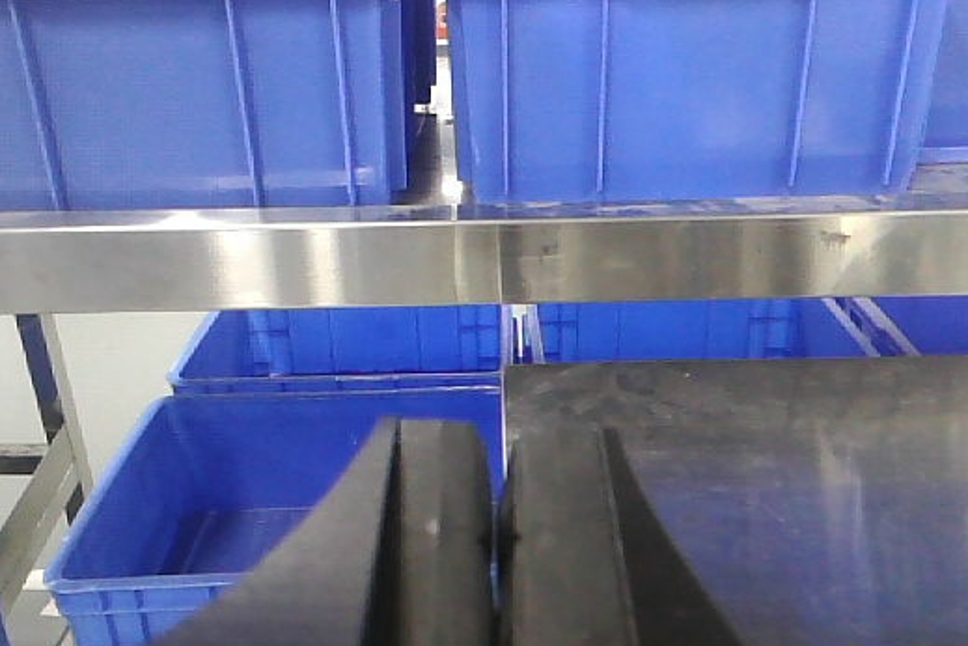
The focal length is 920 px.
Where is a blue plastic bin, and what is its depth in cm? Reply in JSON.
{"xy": [623, 73], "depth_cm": 62.2}
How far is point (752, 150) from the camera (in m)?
0.642
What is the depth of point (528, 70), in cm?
62.2
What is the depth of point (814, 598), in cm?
41.9
